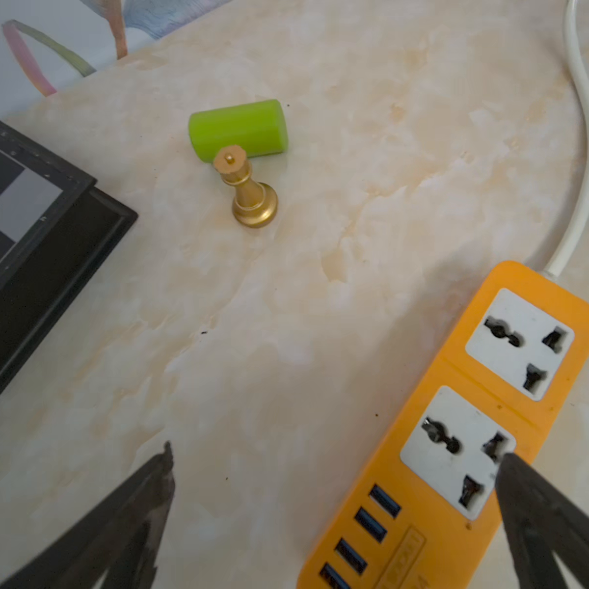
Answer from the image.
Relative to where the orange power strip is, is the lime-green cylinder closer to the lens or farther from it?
farther
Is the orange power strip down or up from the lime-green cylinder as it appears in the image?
down
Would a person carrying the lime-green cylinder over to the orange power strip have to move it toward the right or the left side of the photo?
right
